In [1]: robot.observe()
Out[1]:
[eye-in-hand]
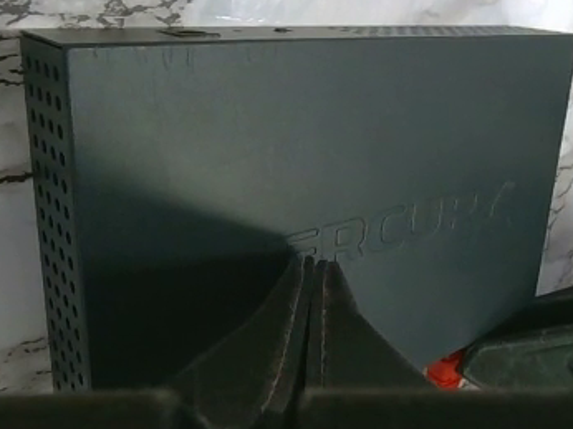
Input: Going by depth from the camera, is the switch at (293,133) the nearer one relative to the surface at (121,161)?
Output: No.
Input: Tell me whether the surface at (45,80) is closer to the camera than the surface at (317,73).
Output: Yes.
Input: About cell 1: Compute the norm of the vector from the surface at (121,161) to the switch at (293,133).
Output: 3.8 centimetres.
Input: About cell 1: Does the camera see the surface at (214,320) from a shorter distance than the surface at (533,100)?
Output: Yes.
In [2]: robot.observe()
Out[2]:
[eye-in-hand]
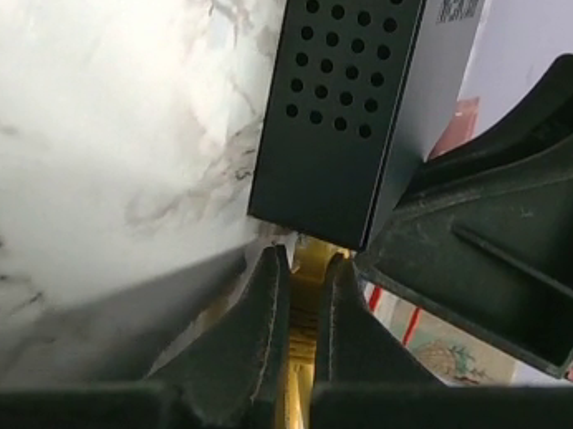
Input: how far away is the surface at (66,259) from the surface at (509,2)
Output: 79.8 centimetres.
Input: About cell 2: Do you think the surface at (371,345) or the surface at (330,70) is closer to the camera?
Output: The surface at (371,345).
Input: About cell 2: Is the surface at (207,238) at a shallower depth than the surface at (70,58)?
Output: No.
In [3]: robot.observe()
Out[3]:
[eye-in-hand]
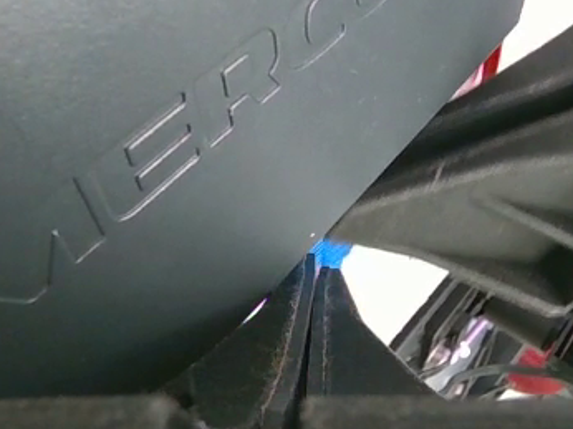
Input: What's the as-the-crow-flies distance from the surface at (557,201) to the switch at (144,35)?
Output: 13.1 centimetres.
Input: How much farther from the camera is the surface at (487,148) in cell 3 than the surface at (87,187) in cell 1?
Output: 3.6 centimetres.
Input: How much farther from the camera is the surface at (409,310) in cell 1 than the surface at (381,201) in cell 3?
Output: 3.3 centimetres.
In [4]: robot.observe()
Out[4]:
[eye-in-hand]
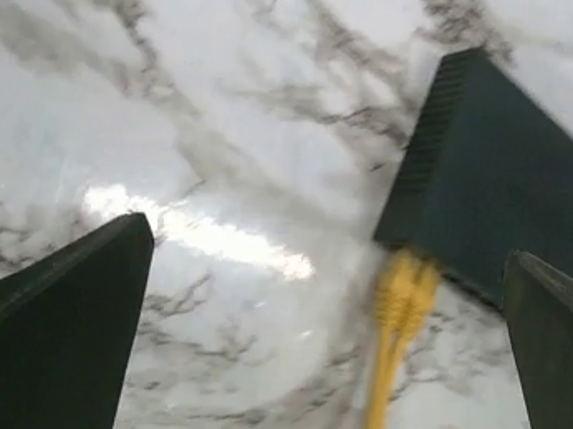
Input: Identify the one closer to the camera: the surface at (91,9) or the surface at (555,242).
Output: The surface at (91,9).
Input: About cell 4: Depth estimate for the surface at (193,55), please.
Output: 24.1 centimetres.
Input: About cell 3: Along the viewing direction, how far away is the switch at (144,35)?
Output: 6.3 centimetres.
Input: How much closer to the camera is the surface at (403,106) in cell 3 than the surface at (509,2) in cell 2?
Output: 64.3 centimetres.
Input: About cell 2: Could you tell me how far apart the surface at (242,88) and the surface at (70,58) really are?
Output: 4.7 centimetres.
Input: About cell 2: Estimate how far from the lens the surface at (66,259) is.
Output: 7.9 centimetres.
